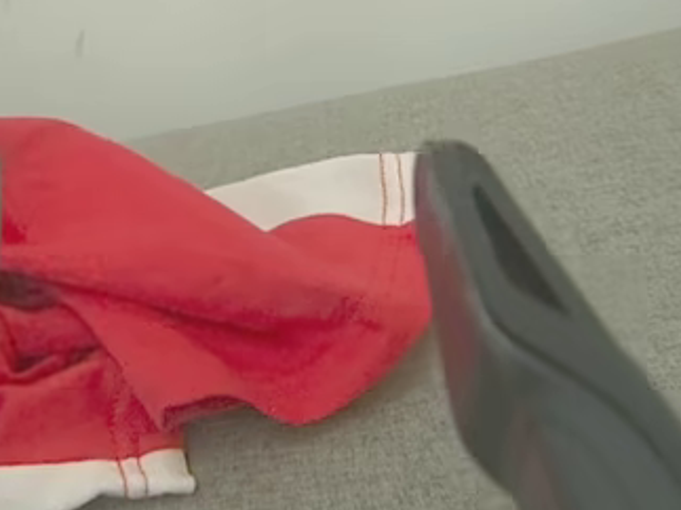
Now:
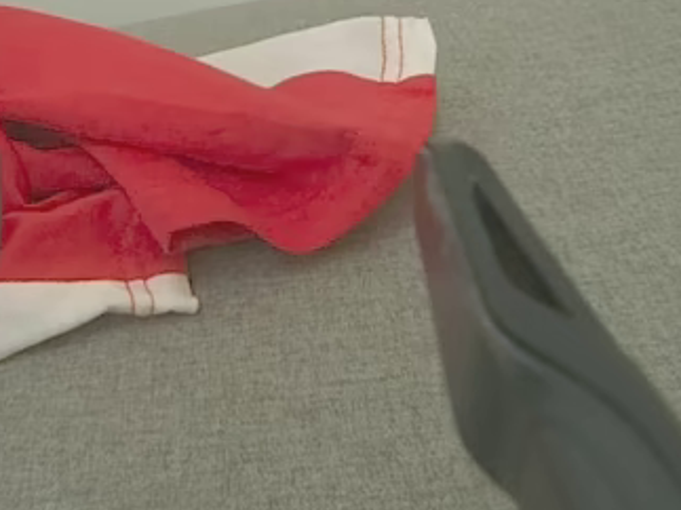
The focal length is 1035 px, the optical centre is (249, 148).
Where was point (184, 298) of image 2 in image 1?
[180, 477]
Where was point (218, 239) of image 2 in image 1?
[214, 411]
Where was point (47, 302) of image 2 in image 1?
[35, 487]
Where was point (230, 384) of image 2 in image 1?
out of view
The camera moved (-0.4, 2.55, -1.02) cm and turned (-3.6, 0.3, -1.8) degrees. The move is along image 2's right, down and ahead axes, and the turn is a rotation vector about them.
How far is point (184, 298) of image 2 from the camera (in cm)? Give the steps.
In image 1: (180, 477)
Lens distortion: small
Corrected for the turn = (180, 477) rotated by (3.6, -0.3, 1.8) degrees = (167, 404)
Parallax in y = 404 - 298 = 106 px
Pixels from centre = 404 - 148 = 256 px
Depth = (focal length * move down - pixels from centre * move ahead) / parallax = (1035 * 2.55 - 256 * (-1.02)) / 106 = (2639.25 - (-261.12)) / 106 = 2900.37 / 106 = 27.4 cm
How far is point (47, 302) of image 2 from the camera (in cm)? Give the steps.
In image 1: (35, 487)
Lens distortion: small
Corrected for the turn = (35, 487) rotated by (3.6, -0.3, 1.8) degrees = (24, 410)
Parallax in y = 410 - 302 = 108 px
Pixels from centre = 410 - 148 = 262 px
Depth = (focal length * move down - pixels from centre * move ahead) / parallax = (1035 * 2.55 - 262 * (-1.02)) / 108 = (2639.25 - (-267.24)) / 108 = 2906.49 / 108 = 26.9 cm
